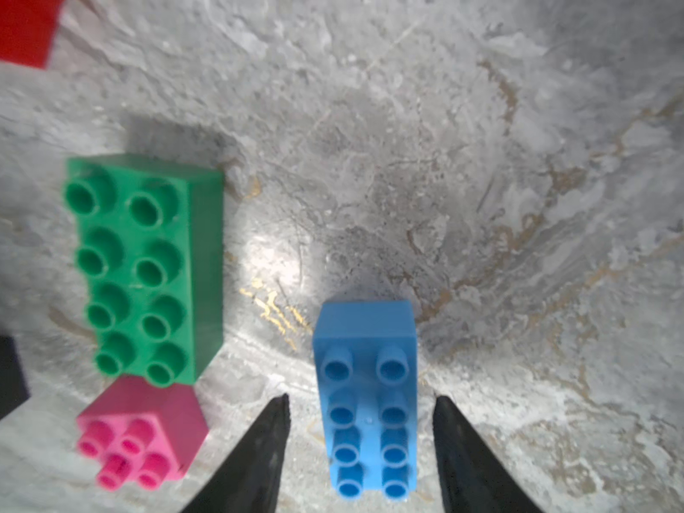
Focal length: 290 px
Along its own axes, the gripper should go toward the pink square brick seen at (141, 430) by 7.8 cm to the left and 1.0 cm down.
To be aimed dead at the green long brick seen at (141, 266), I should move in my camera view up.
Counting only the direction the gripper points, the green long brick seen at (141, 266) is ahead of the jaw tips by 0.6 cm.
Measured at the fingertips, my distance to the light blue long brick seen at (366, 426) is 0.5 cm.
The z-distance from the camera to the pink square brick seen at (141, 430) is 10.1 cm.
